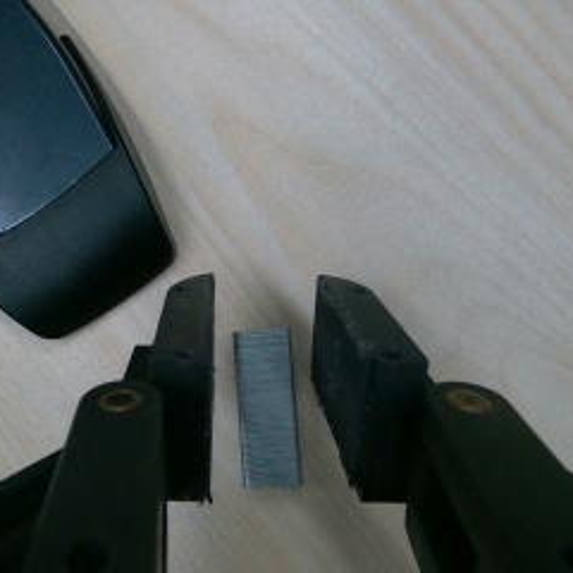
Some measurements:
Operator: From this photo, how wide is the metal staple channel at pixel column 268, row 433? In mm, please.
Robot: Approximately 12 mm
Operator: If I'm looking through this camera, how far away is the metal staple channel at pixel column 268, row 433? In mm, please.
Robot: Approximately 111 mm
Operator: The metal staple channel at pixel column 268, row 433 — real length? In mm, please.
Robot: Approximately 33 mm
